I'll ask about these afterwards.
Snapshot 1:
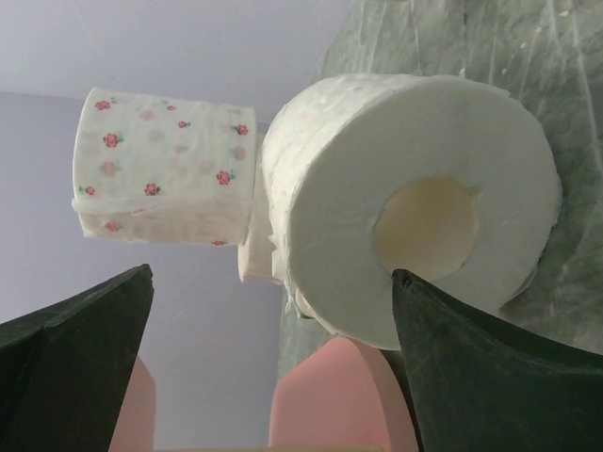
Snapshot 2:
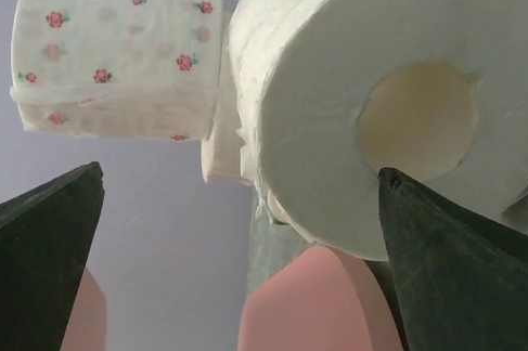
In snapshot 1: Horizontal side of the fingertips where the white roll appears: left
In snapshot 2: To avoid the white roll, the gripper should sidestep right.
